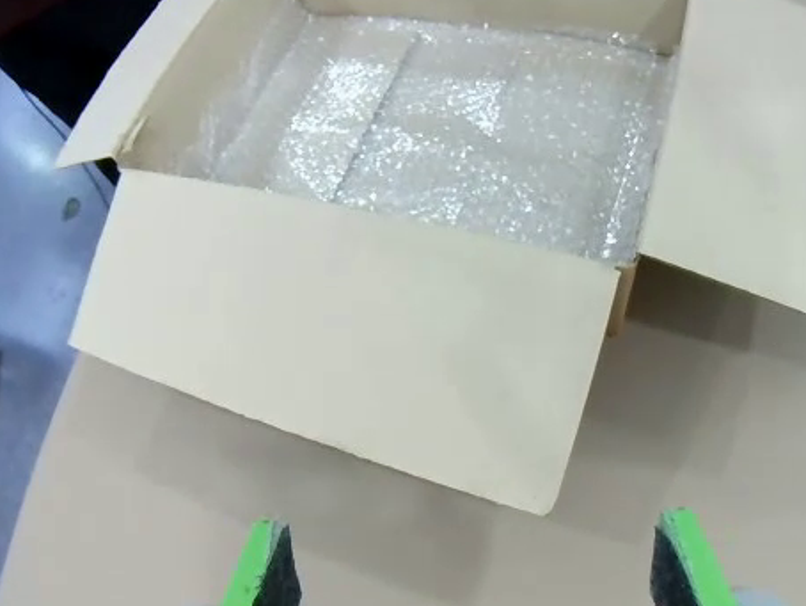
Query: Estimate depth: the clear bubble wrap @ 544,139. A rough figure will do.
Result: 454 millimeters
